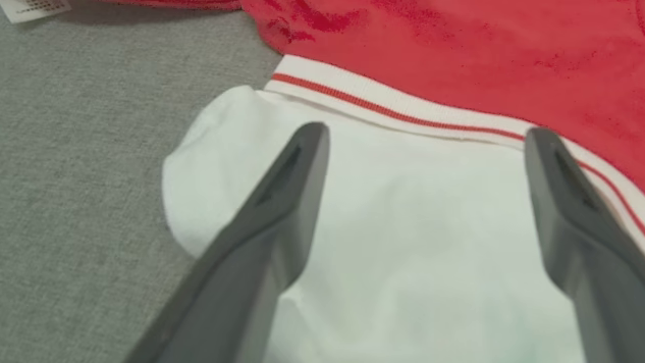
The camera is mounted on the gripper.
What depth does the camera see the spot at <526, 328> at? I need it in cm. 12.3
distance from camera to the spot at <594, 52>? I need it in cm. 17.5
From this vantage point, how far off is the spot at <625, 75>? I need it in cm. 16.5
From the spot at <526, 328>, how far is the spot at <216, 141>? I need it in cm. 10.4
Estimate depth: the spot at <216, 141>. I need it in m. 0.163
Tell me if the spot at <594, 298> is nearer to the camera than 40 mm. No
